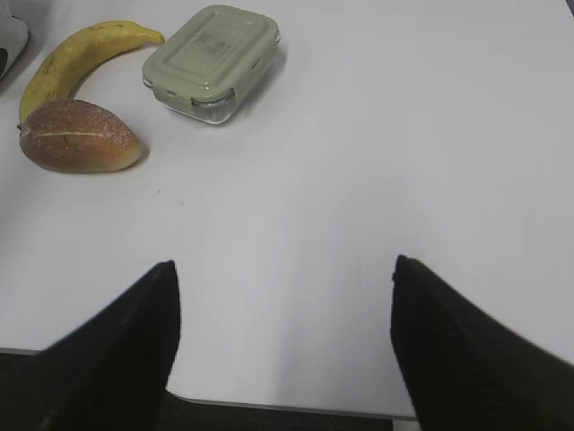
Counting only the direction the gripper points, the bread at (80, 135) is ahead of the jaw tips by 29 centimetres.
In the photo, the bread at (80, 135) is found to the left of the gripper.
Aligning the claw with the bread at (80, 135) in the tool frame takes 18 centimetres left and 4 centimetres down.
